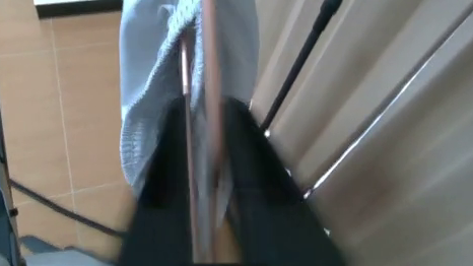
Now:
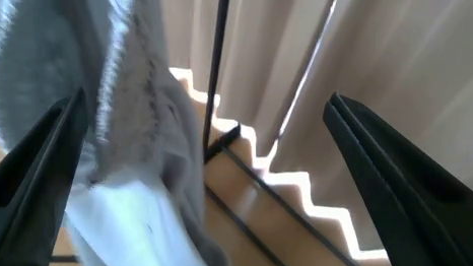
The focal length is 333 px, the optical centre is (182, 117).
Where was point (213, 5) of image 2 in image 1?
[294, 52]
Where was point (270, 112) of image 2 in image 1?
[312, 163]
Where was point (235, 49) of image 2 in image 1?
[301, 96]
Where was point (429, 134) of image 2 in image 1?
[458, 235]
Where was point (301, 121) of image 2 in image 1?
[339, 181]
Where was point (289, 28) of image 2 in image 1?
[356, 95]
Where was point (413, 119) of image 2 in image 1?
[446, 215]
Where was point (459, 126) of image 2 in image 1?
out of view
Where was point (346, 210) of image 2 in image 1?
out of view
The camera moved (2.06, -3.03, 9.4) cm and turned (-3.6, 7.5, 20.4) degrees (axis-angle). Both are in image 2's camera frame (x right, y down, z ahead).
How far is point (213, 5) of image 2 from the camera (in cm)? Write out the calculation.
Match in image 1: (294, 52)
Lens distortion: small
Without the rotation = (294, 52) rotated by (3.6, -7.5, -20.4) degrees = (217, 5)
Disparity in x = 217 − 213 = 4 px, too small to triangulate
Depth by eye ≈ 87.6 cm
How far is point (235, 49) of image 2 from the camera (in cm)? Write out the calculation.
Match in image 1: (301, 96)
Lens distortion: small
Without the rotation = (301, 96) rotated by (3.6, -7.5, -20.4) degrees = (238, 45)
Disparity in y = 45 − 49 = -4 px, too small to triangulate
Depth by eye ≈ 87.1 cm
